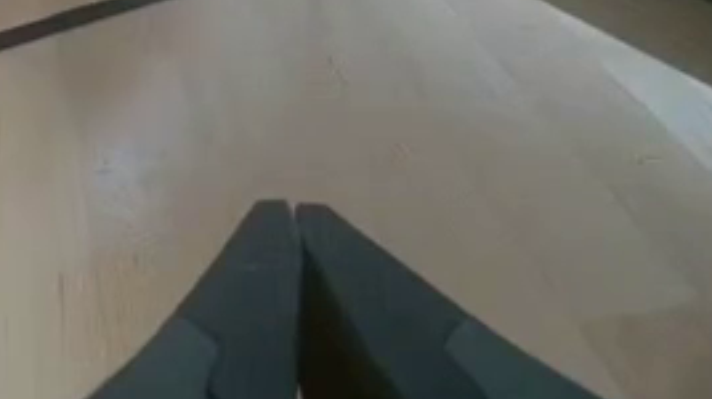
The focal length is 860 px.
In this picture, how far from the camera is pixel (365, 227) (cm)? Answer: Approximately 30.0 cm
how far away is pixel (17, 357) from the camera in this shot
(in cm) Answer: Approximately 23.5 cm
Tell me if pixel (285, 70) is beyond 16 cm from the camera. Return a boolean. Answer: True
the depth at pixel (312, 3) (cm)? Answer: Approximately 40.7 cm
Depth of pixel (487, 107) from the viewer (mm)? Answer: Approximately 366 mm
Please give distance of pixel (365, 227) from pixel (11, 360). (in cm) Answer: Approximately 12.3 cm
